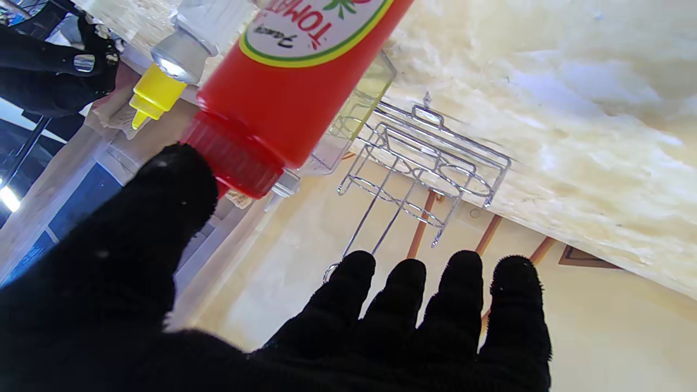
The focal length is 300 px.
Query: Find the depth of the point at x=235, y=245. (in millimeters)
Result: The depth is 525 millimetres.
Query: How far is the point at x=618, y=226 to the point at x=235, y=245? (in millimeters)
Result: About 513 millimetres, straight-line.
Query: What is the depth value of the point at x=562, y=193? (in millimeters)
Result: The point at x=562, y=193 sits about 261 millimetres away.
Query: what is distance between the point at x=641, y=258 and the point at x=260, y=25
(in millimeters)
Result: Roughly 394 millimetres.
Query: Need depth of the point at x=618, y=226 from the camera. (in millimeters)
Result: That's 259 millimetres.
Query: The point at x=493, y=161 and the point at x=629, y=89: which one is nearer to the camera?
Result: I'd say the point at x=629, y=89.
